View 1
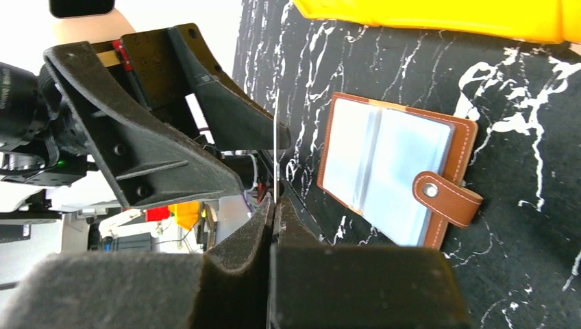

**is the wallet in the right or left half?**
Right.

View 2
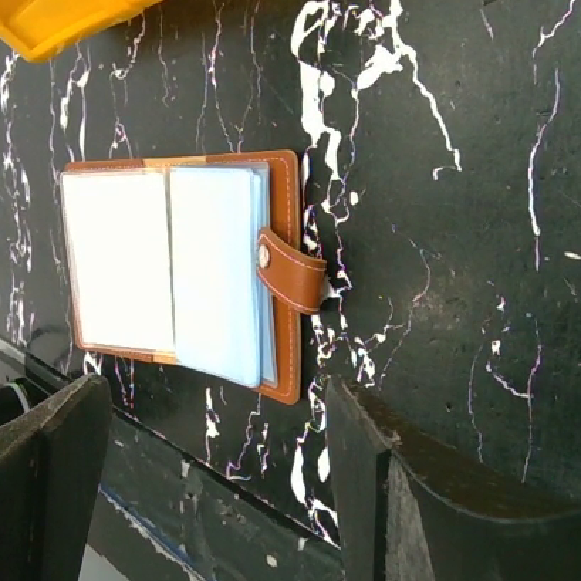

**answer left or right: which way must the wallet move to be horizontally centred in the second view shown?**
Right.

